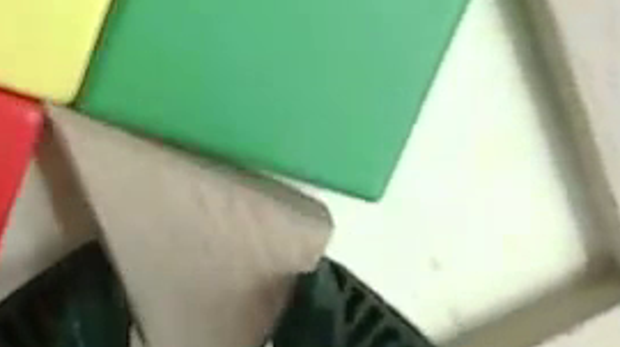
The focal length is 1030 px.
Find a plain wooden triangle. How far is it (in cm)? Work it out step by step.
Location: (207, 242)
Opposite edges: (125, 281), (319, 203)
Span in the image = √((319 − 125)² + (281 − 203)²) = 209 px
Physical span ≈ 2.4 cm
Depth = focal length × physical span ÷ span in the image = 1030 × 2.4 ÷ 209 = 11.8 cm
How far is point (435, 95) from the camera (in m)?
0.120
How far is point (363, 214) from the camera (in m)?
0.125
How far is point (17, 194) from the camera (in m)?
0.112
